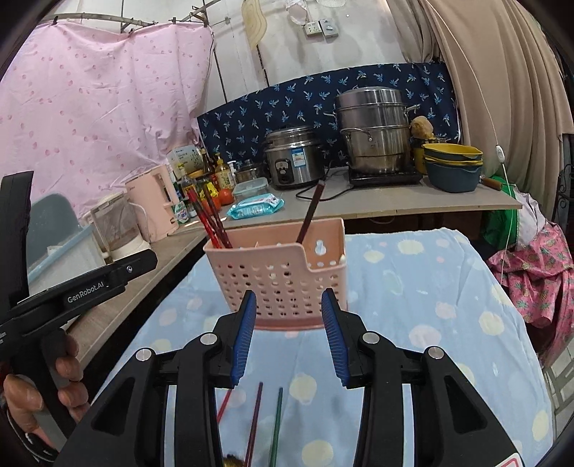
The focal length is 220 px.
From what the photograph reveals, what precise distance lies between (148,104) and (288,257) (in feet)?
3.730

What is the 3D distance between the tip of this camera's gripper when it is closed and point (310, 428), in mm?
177

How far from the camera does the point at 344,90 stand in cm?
89.0

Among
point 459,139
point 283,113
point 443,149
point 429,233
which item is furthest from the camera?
point 283,113

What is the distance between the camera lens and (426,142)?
73.1cm

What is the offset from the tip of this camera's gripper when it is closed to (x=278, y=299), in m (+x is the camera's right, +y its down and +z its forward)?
(-0.015, 0.044, 0.173)

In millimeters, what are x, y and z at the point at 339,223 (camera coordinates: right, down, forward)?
(69, -25, 295)

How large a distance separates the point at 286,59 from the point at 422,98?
2.521 ft

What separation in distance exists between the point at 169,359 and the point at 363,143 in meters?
0.801

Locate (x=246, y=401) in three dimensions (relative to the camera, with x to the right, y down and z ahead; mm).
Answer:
(-52, 200, 223)

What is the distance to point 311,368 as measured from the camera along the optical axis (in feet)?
0.832

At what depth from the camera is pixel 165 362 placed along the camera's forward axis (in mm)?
69

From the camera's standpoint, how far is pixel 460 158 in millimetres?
503

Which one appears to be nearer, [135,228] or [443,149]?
[135,228]

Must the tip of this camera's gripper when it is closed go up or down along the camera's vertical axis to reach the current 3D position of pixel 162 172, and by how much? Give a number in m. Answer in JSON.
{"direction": "up", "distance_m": 0.266}

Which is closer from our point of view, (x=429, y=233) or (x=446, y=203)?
(x=429, y=233)

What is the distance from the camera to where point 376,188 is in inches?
29.49

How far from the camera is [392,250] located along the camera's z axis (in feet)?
1.451

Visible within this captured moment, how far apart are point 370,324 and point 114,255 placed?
2.384ft

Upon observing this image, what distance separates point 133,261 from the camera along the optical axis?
146 mm

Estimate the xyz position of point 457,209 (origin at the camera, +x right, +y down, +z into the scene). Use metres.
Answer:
(0.490, -0.093, 0.506)

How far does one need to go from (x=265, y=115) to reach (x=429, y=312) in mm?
1156

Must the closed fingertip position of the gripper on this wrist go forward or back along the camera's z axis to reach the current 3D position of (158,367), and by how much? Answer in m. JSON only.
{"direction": "back", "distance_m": 0.067}

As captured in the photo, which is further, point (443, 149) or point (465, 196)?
point (443, 149)

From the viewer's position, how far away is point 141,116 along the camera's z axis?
0.775 m

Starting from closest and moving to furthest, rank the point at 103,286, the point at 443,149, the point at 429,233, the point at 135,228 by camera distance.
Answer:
the point at 103,286 < the point at 429,233 < the point at 135,228 < the point at 443,149

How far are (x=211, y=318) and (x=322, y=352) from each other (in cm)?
20.6
